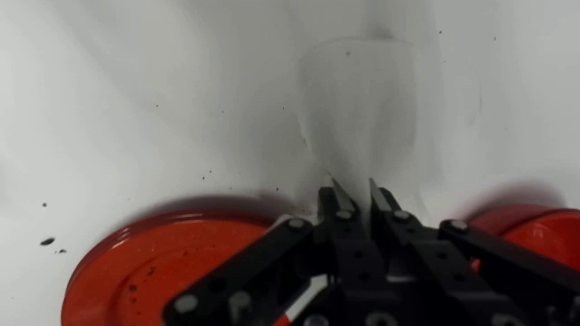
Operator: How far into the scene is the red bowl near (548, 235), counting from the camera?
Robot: 33.4 cm
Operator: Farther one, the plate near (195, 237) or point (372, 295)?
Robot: The plate near (195, 237)
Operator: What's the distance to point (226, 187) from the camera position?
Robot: 29.4 cm
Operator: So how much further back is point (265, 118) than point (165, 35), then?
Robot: 3.9 cm
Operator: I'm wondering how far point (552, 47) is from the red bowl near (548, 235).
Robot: 18.2 cm
